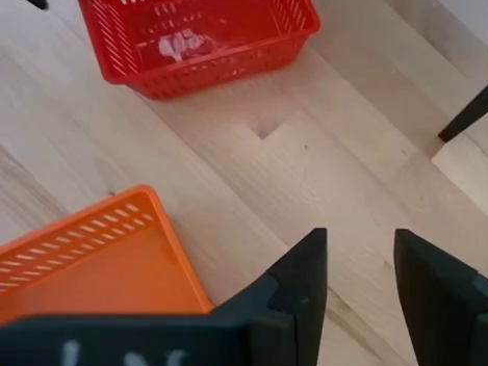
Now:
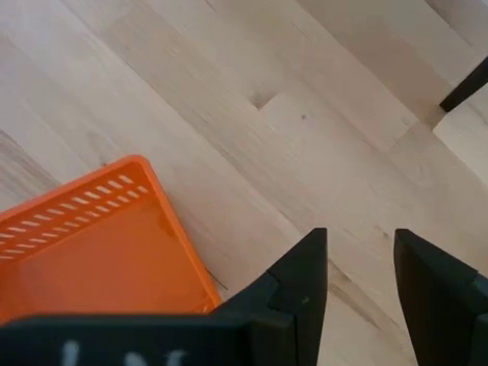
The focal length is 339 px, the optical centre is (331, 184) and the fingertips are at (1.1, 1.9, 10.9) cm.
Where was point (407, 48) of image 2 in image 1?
[405, 80]
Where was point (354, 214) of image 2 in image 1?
[355, 242]
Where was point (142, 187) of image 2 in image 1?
[147, 215]
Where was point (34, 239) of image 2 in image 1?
[40, 266]
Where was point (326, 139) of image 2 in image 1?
[327, 168]
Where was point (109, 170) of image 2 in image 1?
[117, 199]
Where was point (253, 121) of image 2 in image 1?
[257, 151]
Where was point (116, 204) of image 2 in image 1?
[121, 232]
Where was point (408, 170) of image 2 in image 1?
[408, 198]
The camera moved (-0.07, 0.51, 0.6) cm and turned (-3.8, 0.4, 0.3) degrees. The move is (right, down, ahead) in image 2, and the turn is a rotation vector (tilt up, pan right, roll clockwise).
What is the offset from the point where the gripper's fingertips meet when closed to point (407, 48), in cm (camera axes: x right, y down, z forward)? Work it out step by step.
Match in image 1: (405, 80)
Lens distortion: small
Without the rotation = (405, 80) rotated by (3.8, -0.4, -0.3) degrees = (404, 55)
Shift in y = 55 − 48 = 7 px, too small to triangulate
Depth by eye ≈ 30.6 cm
Right of the camera = (x − centre x) × depth / focal length = (407 − 331) × 30.6 / 339 = 6.9 cm
Down from the camera = (y − centre y) × depth / focal length = (48 − 184) × 30.6 / 339 = -12.3 cm
Offset = (right, down, depth) − fingertips = (6.9, -12.3, 30.6) − (1.1, 1.9, 10.9) = (5.8, -14.2, 19.7) cm
Between the fingers? no
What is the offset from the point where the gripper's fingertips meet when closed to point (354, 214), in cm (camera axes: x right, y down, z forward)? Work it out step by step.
Match in image 1: (355, 242)
Lens distortion: small
Without the rotation = (355, 242) rotated by (3.8, -0.4, -0.3) degrees = (353, 219)
Shift in y = 219 − 214 = 5 px, too small to triangulate
Depth by eye ≈ 27.4 cm
Right of the camera = (x − centre x) × depth / focal length = (354 − 331) × 27.4 / 339 = 1.9 cm
Down from the camera = (y − centre y) × depth / focal length = (214 − 184) × 27.4 / 339 = 2.4 cm
Offset = (right, down, depth) − fingertips = (1.9, 2.4, 27.4) − (1.1, 1.9, 10.9) = (0.8, 0.5, 16.5) cm
Between the fingers? no
